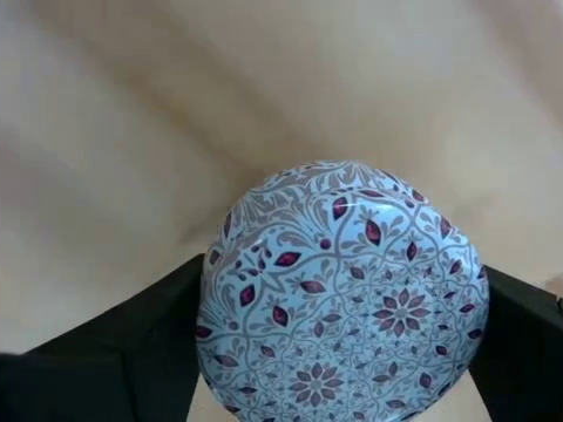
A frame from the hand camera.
The gripper tips — how far from the patterned ball @ column 344, row 303?
A: 0.034 meters
B: 0.003 meters
C: 0.016 meters
D: 0.007 meters
A
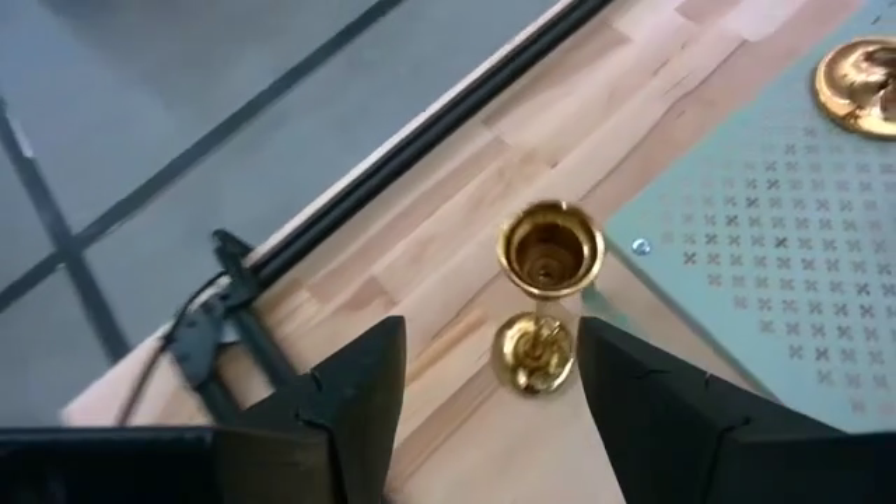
The gripper tips — how far from the brass candlestick @ column 857, row 69?
A: 0.431 meters
B: 0.665 meters
C: 0.279 meters
D: 1.028 meters
C
